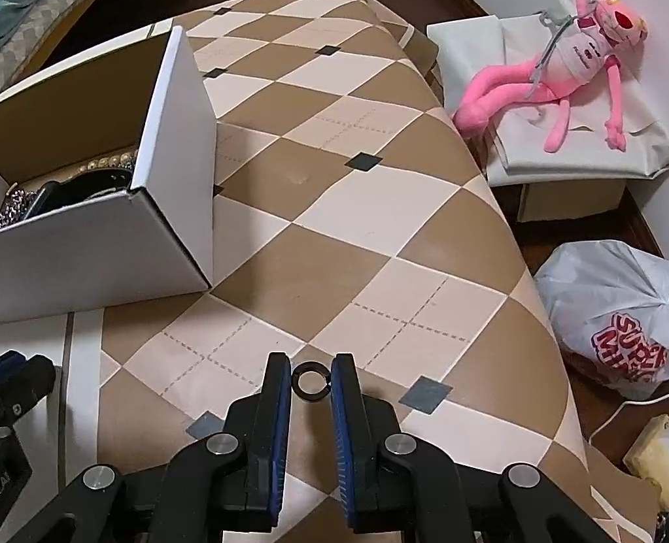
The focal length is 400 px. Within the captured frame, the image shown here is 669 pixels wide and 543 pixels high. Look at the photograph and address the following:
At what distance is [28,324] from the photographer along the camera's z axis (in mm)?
172

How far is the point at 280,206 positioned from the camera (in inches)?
7.60

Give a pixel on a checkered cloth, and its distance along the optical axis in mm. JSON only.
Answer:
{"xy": [346, 237], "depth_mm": 181}

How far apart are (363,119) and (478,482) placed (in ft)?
0.648

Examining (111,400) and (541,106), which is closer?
(111,400)

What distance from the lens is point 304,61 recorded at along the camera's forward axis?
0.257 metres

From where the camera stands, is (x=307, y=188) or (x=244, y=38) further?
(x=244, y=38)

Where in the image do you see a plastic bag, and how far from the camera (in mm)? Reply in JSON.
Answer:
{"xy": [620, 322], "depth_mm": 426}

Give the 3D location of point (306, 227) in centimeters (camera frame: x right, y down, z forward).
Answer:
(-1.3, -2.0, 18.6)

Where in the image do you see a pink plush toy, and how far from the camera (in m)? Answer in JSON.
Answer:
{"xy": [562, 74], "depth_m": 0.549}

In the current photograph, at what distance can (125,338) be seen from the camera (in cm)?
16.5

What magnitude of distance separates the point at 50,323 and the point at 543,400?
23.0cm

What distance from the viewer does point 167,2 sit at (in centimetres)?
140.3

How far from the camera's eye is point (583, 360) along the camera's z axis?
47.9cm

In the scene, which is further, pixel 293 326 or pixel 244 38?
pixel 244 38

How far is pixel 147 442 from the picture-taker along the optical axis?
142mm

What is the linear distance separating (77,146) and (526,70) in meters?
0.692

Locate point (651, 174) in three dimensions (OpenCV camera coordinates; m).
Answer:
(0.536, -0.157, 0.509)

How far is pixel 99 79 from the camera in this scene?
0.181 metres

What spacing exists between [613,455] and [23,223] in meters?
0.721

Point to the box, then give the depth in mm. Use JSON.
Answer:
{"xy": [50, 250], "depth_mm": 127}
